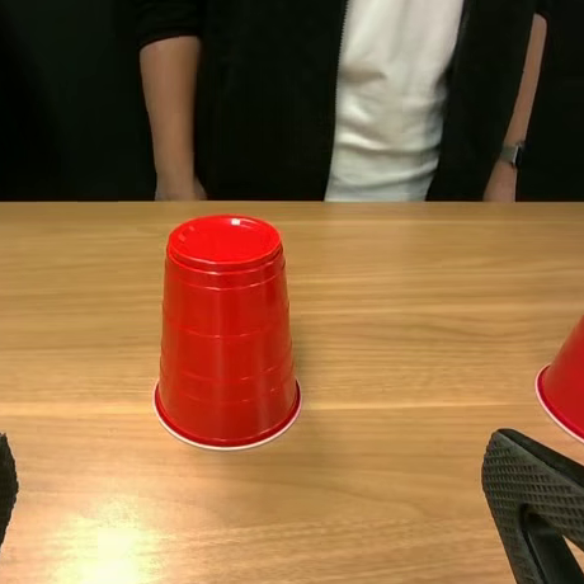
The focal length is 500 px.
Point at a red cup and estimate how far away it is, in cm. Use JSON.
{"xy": [227, 392], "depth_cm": 27.6}
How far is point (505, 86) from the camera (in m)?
0.589
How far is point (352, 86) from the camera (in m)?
0.593
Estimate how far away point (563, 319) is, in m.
0.405
